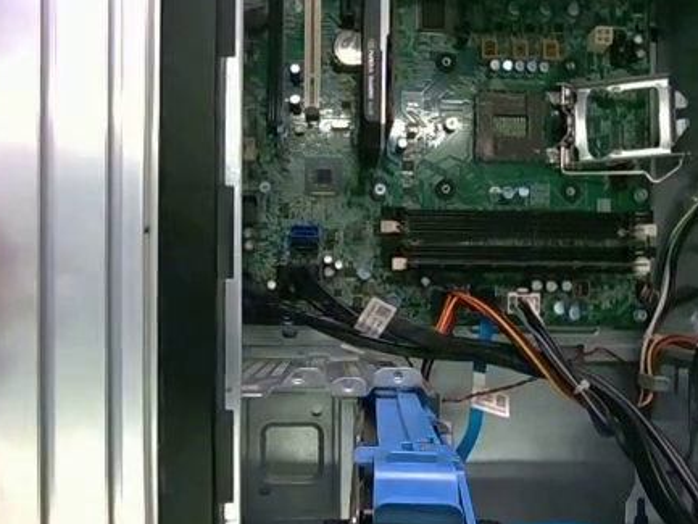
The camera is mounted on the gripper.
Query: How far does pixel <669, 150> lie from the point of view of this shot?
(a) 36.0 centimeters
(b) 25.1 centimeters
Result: (a) 36.0 centimeters
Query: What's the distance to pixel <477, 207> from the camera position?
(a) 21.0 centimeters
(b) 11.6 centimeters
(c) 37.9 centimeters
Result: (c) 37.9 centimeters
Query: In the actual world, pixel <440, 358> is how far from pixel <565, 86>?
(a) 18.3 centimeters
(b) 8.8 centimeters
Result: (a) 18.3 centimeters
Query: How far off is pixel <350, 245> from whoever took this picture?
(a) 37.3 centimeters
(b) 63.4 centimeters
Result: (a) 37.3 centimeters
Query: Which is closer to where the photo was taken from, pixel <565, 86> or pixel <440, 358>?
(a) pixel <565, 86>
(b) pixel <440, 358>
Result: (b) pixel <440, 358>
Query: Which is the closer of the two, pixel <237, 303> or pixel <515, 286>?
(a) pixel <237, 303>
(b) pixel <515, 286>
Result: (a) pixel <237, 303>
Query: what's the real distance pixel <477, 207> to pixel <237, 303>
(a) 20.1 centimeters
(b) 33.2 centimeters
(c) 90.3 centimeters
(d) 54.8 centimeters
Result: (a) 20.1 centimeters
